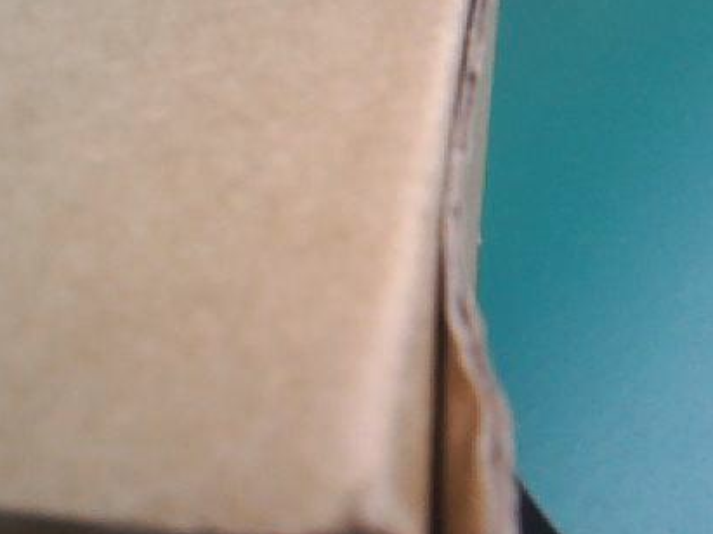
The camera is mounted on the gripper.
Query: Estimate the distance between the camera and the spot at pixel [601, 25]. Roughly is fine. Don't use digits.
Result: three hundred sixty millimetres
Query: Looking at this photo, is the spot at pixel [575, 458] farther from the camera than the spot at pixel [621, 175]?
Result: no
Query: Am I right that the spot at pixel [693, 358] is closer to the camera than the spot at pixel [614, 80], or not?
Result: yes
Query: Please give distance of the spot at pixel [601, 25] from the spot at pixel [606, 529]. Roughly is fine. Don't use digits.
Result: two hundred sixteen millimetres
